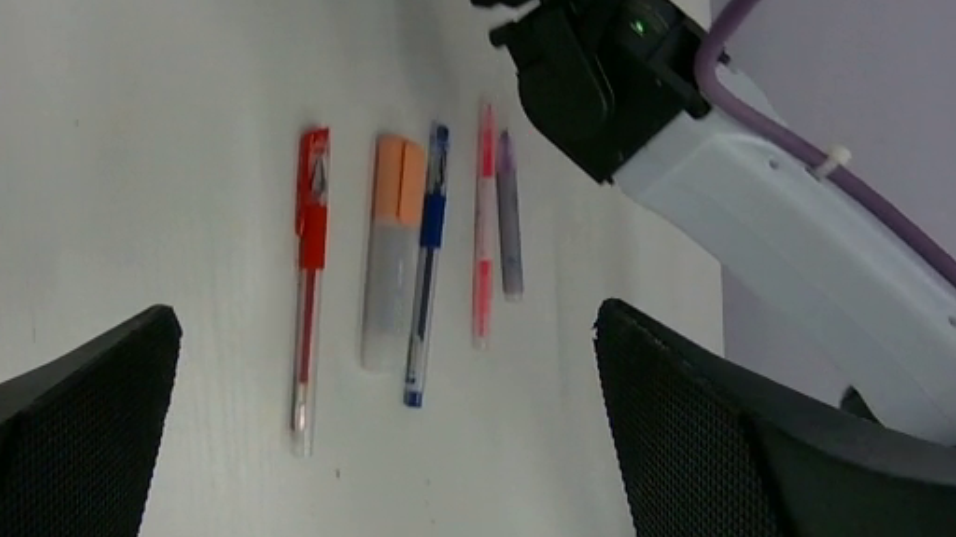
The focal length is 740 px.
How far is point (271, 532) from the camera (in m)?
0.314
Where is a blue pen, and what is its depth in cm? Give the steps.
Position in the image: (439, 144)
Opposite edges: (414, 407), (442, 125)
Span in the image = √((442 − 414)² + (407 − 125)²) = 283 px
Real span ≈ 15.2 cm
Depth = focal length × real span ÷ span in the image = 740 × 15.2 ÷ 283 = 39.7 cm
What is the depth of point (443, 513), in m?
0.404
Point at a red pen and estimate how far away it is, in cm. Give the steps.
Position in the image: (314, 144)
Opposite edges: (305, 456), (314, 129)
Span in the image = √((314 − 305)² + (456 − 129)²) = 327 px
Real span ≈ 14.6 cm
Depth = focal length × real span ÷ span in the image = 740 × 14.6 ÷ 327 = 33.0 cm
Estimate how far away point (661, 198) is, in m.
0.314
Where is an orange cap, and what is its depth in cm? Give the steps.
Position in the image: (398, 200)
Opposite edges: (397, 222), (402, 138)
Span in the image = √((402 − 397)² + (222 − 138)²) = 84 px
Real span ≈ 4.2 cm
Depth = focal length × real span ÷ span in the image = 740 × 4.2 ÷ 84 = 37.0 cm
